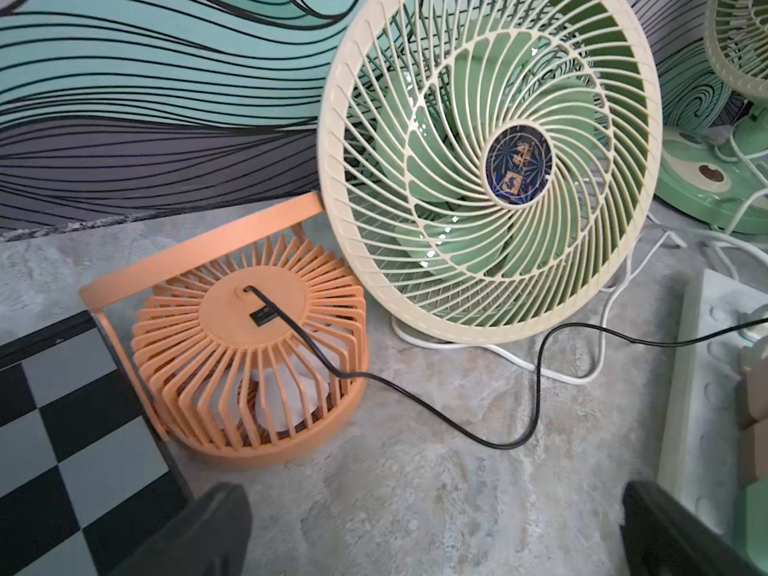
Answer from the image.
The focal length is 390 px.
**Question:** Say the power strip is blown rightward. Does it drift toward the edge or the middle of the image?
**Answer:** the edge

**Question:** Hit the power strip from its right side, as seen in the image: would it move toward the picture's middle?
**Answer:** yes

